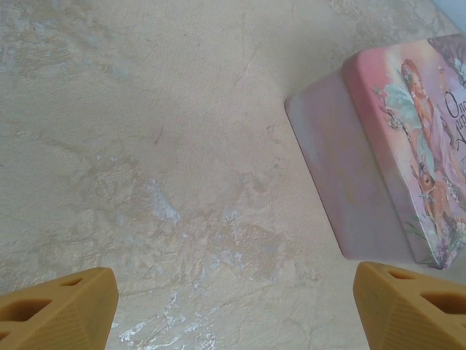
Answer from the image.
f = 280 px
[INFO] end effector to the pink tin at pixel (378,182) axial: 128 mm
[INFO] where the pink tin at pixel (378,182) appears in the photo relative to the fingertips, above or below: Above
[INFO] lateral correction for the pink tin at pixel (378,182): Right
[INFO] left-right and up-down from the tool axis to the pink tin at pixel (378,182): Right 116 mm, then down 32 mm
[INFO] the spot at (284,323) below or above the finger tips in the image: Below
